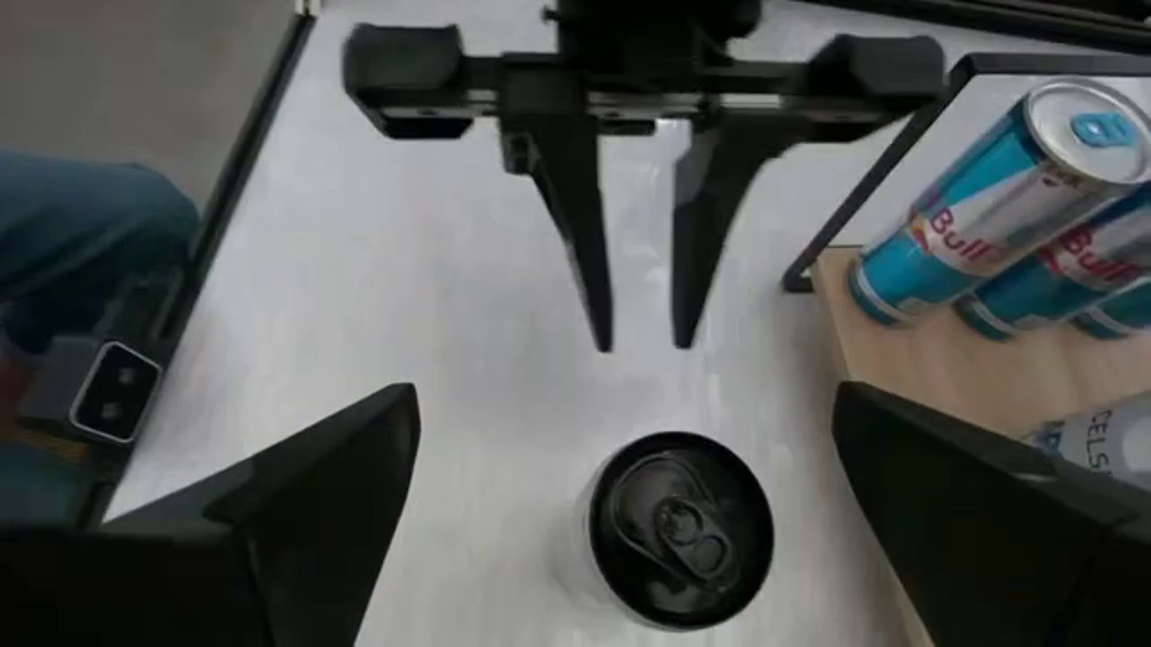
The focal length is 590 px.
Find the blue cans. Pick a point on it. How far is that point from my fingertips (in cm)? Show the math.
Where the fingertips would meet: at (627, 424), depth ~ 10.9 cm
Blue cans: at (1008, 214), depth ~ 23.7 cm
Ahead = object depth - fingertip depth = 23.7 - 10.9 = 12.8 cm
Right of the fingertips ~ 16.8 cm
Down from the fingertips ~ -6.3 cm
Total distance = sqrt(ahead**2 + right**2 + down**2) = sqrt(12.8**2 + 16.8**2 + (-6.3)**2) = 22.0 cm
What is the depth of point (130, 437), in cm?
29.7
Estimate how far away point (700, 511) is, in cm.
16.7
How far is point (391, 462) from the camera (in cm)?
9.4
